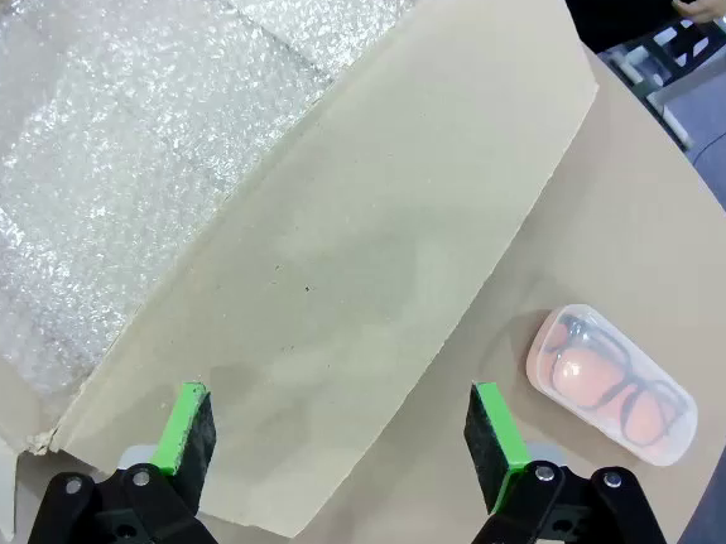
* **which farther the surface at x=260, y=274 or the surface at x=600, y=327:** The surface at x=600, y=327.
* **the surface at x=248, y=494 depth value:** 17.6 centimetres.
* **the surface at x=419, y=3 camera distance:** 17.0 centimetres.
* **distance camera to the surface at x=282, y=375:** 17.2 centimetres.
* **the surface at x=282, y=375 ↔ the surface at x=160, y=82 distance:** 17.8 centimetres.
